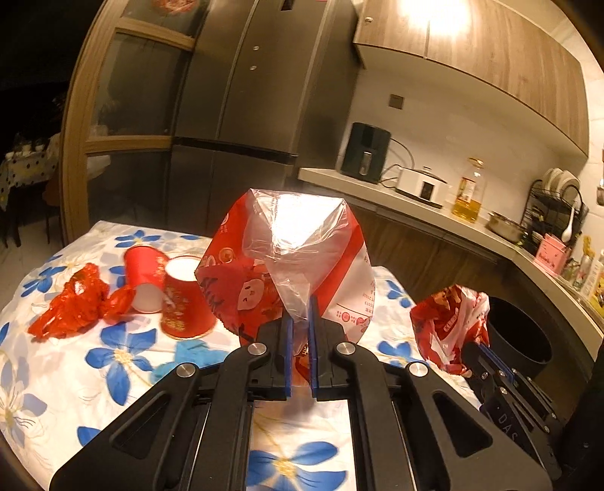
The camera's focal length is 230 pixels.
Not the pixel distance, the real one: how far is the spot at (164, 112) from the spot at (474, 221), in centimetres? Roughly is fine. About 178 centimetres.
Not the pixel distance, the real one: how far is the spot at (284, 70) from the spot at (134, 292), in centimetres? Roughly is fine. About 86 centimetres.
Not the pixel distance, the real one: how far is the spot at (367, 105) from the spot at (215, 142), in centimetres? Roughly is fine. About 93 centimetres.
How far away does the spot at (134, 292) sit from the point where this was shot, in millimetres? About 218 millimetres from the camera.
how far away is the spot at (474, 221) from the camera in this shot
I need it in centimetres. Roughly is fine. The camera is 98 centimetres from the spot at (474, 221).
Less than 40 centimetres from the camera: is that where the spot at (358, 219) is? no
